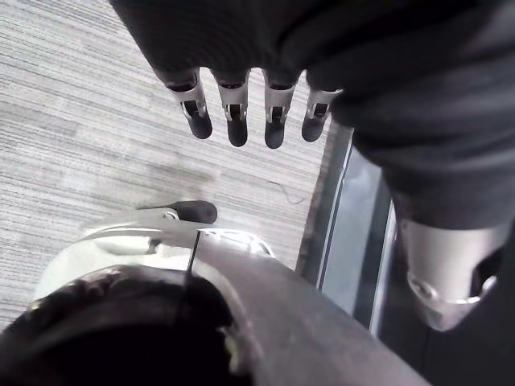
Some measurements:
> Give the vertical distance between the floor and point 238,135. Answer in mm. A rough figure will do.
Its height is 418 millimetres.
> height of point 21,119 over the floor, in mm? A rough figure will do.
It's 0 millimetres up.
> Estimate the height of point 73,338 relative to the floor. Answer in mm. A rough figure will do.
It's 486 millimetres up.
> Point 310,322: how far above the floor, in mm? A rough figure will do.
Its height is 513 millimetres.
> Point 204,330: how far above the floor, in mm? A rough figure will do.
Its height is 491 millimetres.
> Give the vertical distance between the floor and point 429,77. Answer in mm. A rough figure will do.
It's 553 millimetres up.
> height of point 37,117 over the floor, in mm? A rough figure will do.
Its height is 0 millimetres.
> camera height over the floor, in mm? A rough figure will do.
The camera is at 590 millimetres.
